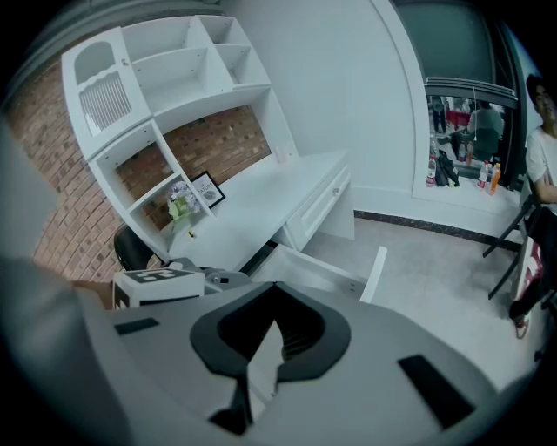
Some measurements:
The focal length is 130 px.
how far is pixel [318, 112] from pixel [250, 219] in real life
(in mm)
966
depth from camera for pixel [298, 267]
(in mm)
422
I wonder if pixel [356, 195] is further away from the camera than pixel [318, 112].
Yes
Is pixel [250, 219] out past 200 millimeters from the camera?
Yes
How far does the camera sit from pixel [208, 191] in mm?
718
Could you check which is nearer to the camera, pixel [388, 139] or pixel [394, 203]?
pixel [388, 139]
